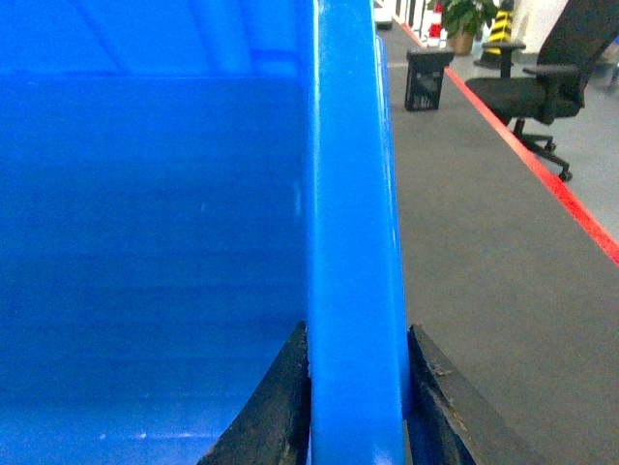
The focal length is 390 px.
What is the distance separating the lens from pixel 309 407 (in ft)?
0.262

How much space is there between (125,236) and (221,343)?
0.088 meters

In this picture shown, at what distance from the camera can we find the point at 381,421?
0.067 meters

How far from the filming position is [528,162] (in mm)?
767

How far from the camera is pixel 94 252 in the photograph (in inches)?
9.20

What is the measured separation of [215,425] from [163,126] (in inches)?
7.44

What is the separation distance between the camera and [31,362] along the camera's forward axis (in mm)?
220

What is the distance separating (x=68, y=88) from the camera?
0.259 meters

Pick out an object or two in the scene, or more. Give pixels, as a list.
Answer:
- office chair (551, 87)
- potted plant (469, 19)

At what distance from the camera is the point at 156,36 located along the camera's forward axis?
234mm

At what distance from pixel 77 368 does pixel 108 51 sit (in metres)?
0.193

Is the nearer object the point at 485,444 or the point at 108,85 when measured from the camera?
the point at 485,444

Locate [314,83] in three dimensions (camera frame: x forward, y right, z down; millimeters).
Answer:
(88, -1, -35)

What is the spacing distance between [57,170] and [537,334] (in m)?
0.484

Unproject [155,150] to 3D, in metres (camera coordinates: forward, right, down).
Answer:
(0.254, -0.106, -0.058)

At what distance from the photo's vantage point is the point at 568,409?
37.1 cm

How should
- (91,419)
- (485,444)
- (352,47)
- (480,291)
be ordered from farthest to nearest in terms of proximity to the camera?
1. (480,291)
2. (91,419)
3. (352,47)
4. (485,444)

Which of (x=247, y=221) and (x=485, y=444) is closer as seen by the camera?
(x=485, y=444)
